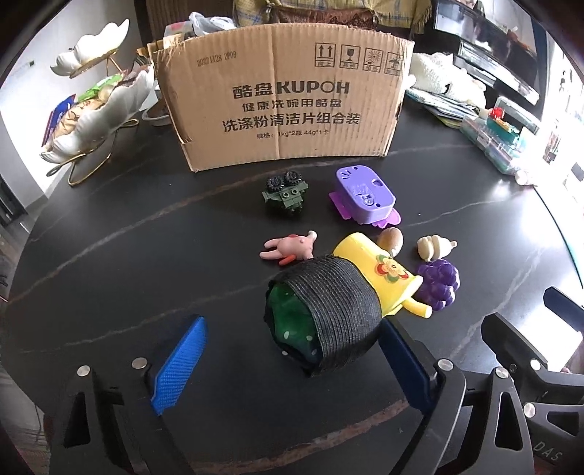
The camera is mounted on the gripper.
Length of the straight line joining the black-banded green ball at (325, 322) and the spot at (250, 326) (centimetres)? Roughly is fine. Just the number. 8
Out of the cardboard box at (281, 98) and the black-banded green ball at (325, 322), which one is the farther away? cardboard box
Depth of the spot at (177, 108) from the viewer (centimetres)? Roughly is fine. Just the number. 16
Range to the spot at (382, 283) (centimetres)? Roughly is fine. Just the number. 12
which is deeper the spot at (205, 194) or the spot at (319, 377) spot at (205, 194)
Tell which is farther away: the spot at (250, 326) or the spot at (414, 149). spot at (414, 149)
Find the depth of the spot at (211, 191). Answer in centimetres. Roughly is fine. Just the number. 22
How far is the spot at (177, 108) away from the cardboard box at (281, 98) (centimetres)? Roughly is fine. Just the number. 10
